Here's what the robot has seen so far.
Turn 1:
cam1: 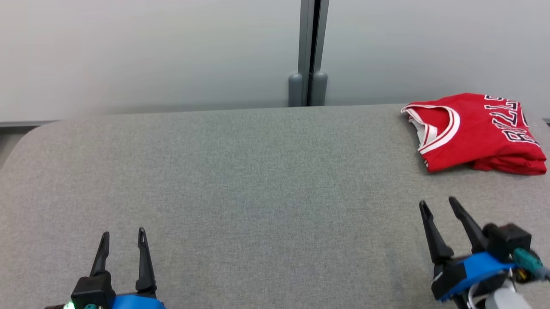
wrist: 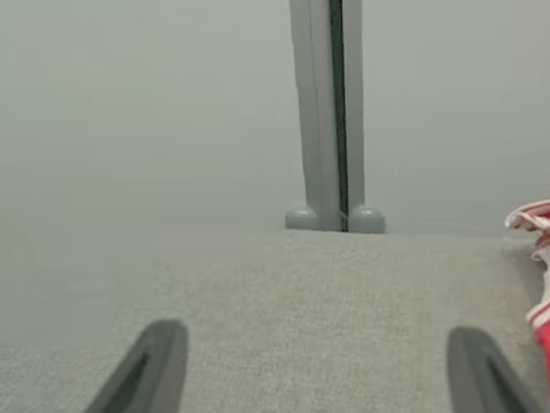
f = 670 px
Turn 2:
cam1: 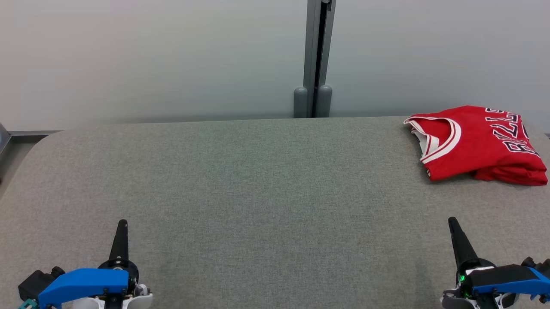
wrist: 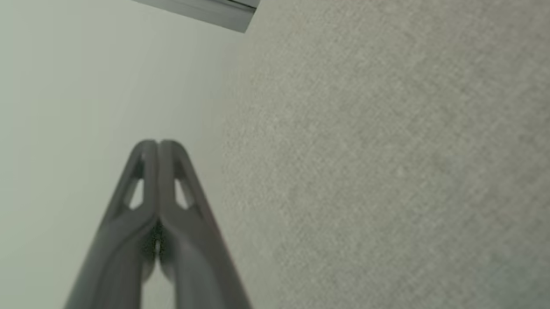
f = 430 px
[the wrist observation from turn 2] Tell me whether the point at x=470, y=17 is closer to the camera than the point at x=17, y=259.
Yes.
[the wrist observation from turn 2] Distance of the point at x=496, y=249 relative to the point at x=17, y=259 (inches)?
approx 41.6 inches
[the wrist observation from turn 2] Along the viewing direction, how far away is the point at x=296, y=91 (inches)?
11.0 inches or so.
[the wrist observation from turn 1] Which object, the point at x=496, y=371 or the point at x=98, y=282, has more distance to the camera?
That would be the point at x=98, y=282.
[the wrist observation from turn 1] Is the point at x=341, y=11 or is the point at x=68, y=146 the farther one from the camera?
It would be the point at x=68, y=146.
